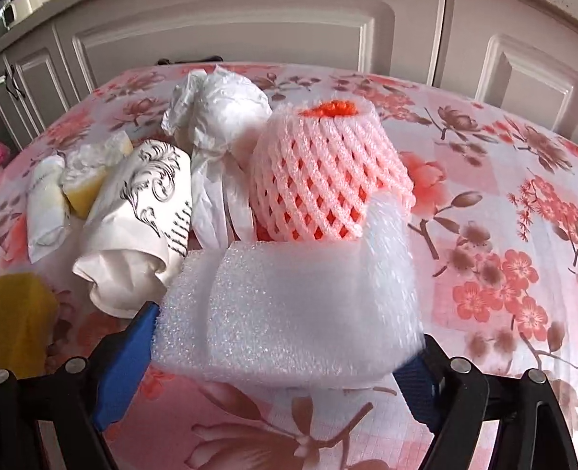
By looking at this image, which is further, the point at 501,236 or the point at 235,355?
the point at 501,236

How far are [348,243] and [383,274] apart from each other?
0.085 ft

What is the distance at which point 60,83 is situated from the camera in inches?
19.97

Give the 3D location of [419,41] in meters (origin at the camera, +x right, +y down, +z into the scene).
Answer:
(0.163, -0.231, 0.276)

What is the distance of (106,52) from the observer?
0.412m

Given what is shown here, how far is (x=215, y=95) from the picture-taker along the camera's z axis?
153mm

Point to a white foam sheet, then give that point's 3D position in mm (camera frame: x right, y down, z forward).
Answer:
(291, 319), at (1, 28, 95)

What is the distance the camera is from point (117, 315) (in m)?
0.123

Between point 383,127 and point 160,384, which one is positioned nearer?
point 160,384

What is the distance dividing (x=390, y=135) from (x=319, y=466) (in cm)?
22.8

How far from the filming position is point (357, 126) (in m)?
0.117

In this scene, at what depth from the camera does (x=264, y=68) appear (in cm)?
32.9

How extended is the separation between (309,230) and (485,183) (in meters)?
0.160

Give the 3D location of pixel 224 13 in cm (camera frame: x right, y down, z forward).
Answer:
(-8.4, -30.8, 32.1)

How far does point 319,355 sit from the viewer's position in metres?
0.088

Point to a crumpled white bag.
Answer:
(218, 112)

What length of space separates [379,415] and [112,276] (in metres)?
0.126

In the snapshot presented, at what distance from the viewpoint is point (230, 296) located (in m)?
0.102

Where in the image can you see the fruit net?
(329, 179)

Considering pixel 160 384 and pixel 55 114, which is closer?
pixel 160 384
